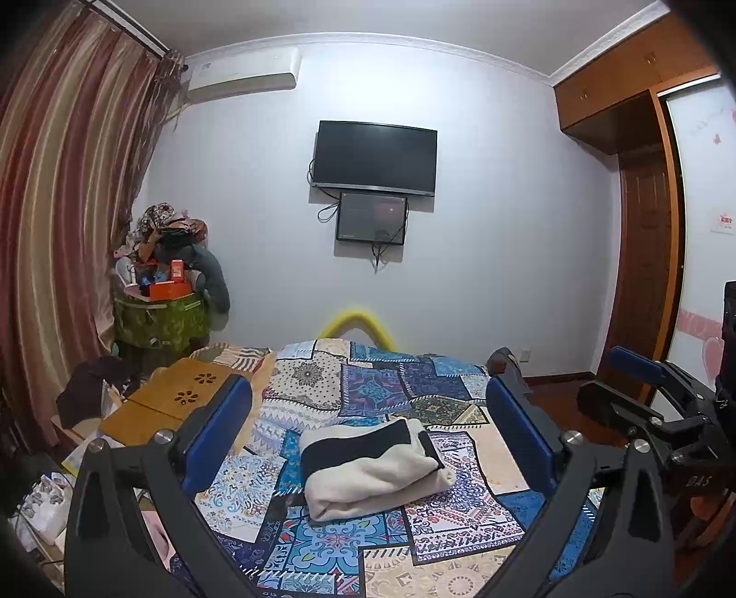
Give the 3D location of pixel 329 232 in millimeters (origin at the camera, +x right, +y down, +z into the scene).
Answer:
(-237, -392, 1671)

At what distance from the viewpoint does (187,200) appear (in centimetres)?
158.9

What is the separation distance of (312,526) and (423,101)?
82.37 inches

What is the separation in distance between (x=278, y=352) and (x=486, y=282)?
54.99 inches

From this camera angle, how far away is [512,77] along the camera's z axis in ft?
4.87

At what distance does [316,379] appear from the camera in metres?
0.84

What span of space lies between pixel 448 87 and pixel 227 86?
5.089ft

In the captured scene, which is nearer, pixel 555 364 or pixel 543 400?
pixel 543 400

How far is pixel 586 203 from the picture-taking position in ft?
5.50

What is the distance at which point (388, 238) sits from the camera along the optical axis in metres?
1.61

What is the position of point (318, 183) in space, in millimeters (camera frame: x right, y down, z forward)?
(-294, -665, 1546)

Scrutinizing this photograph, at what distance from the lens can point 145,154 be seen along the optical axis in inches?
53.91

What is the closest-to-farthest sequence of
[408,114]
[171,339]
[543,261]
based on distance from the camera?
[171,339]
[408,114]
[543,261]

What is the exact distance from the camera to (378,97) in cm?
151.6

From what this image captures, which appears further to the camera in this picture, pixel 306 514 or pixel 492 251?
pixel 492 251

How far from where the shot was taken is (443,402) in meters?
0.68

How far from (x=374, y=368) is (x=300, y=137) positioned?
4.831 feet
